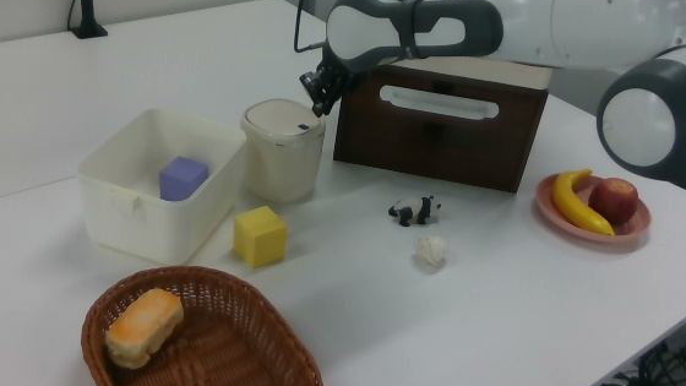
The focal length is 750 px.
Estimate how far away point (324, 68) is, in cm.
113.0
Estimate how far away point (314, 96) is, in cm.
115.9
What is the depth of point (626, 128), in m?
0.63
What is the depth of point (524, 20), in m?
0.76
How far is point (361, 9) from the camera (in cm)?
88.8
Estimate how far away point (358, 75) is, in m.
1.19
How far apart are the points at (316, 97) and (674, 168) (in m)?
0.62
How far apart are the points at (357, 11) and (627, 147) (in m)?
0.37
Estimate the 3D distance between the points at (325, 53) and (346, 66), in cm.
3.9
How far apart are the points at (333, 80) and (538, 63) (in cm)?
41.3
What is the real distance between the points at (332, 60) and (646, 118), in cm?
55.7
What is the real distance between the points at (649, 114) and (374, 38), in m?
0.35
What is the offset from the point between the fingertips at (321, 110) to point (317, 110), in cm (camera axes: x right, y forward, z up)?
-0.7, -2.0, -0.2
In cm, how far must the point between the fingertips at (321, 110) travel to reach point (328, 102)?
2.2
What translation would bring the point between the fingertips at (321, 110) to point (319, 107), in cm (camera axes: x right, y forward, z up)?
-0.5, -2.7, 0.3
